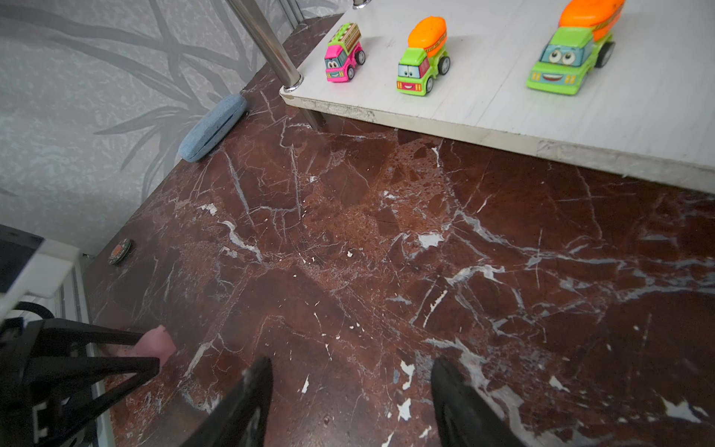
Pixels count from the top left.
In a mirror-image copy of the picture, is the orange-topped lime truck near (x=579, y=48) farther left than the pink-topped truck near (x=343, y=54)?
yes
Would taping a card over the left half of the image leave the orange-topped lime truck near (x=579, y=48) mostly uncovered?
yes
